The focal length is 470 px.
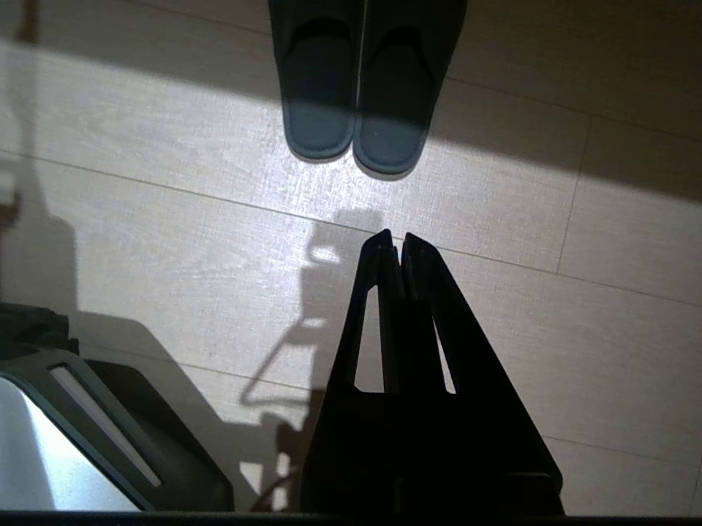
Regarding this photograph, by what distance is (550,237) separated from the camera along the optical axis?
1.833 ft

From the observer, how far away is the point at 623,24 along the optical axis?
55.2 cm

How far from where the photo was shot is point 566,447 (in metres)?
0.568

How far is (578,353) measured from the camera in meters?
0.564

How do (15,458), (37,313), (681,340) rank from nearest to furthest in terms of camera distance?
1. (15,458)
2. (37,313)
3. (681,340)

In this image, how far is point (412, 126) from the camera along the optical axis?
0.525 meters

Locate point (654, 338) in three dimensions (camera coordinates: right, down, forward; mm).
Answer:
(374, 93, 567)

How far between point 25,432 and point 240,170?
333mm

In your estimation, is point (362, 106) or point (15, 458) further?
point (362, 106)

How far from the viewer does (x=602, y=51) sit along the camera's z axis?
55.3 cm

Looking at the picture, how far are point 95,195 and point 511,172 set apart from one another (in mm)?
482

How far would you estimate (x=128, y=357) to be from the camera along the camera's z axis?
54.9cm

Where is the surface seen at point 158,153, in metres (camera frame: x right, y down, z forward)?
(-0.220, -0.126, 0.541)

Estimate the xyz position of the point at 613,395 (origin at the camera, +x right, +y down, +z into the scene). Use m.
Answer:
(0.322, 0.163, 0.567)

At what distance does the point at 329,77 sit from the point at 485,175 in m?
0.213

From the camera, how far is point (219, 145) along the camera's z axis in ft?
1.782

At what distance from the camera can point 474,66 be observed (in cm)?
54.9

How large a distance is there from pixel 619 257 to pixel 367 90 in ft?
1.184

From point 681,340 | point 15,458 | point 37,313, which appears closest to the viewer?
point 15,458

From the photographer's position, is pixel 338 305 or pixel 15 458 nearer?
pixel 15 458

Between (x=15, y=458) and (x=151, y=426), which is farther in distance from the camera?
(x=151, y=426)

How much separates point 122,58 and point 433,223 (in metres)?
0.402

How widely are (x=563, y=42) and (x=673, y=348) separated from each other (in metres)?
0.396
